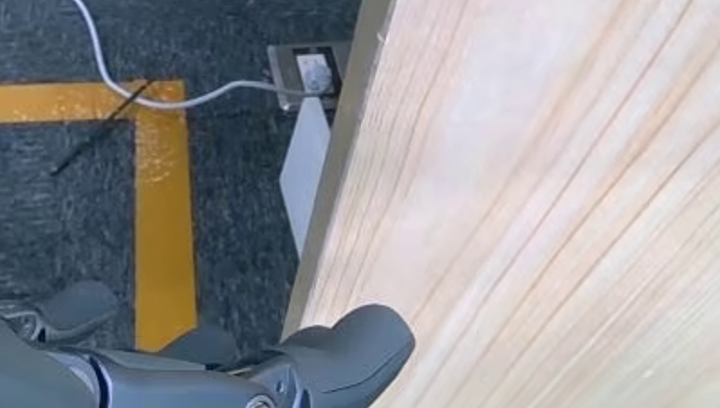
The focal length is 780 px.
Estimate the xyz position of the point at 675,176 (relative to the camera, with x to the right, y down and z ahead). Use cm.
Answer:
(7.5, -0.8, 20.9)

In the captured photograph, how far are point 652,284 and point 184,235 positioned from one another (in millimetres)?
594

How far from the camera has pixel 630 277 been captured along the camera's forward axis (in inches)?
9.99

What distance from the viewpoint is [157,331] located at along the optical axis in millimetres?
733

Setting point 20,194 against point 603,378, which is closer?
point 603,378

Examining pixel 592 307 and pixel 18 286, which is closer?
pixel 592 307

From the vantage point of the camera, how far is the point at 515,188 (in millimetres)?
201

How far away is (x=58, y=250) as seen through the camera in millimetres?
751

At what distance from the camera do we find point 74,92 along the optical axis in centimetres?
85.6

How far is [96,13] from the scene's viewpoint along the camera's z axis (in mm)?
929

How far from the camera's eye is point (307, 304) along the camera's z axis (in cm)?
23.5

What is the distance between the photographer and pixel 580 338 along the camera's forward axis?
0.943 feet

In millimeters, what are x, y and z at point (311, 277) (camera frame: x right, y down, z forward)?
(-15, 20, 225)

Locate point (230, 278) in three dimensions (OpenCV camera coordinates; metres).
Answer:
(-0.131, 0.075, 0.777)

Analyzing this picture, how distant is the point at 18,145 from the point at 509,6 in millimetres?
770

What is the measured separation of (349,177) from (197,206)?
64.9cm

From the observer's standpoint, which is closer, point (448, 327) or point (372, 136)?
point (372, 136)

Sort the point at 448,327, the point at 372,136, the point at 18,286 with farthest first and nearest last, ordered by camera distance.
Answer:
the point at 18,286
the point at 448,327
the point at 372,136

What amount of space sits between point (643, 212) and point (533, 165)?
0.147 ft

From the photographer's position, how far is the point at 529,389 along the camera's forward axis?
1.061 ft

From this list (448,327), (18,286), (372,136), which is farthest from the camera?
(18,286)

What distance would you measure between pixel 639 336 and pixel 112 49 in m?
0.76

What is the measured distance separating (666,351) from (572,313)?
0.204ft
